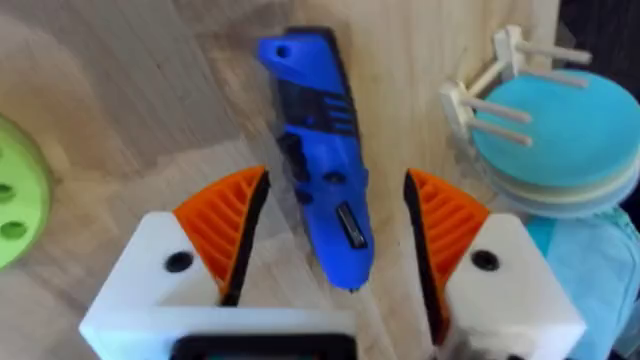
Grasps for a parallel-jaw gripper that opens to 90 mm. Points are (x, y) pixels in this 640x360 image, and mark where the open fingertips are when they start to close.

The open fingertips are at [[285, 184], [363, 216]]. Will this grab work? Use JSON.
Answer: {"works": false, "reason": "slips"}

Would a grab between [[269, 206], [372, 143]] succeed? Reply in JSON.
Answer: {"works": true}

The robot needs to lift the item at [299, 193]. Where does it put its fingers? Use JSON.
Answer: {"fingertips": [[276, 197], [365, 148]]}

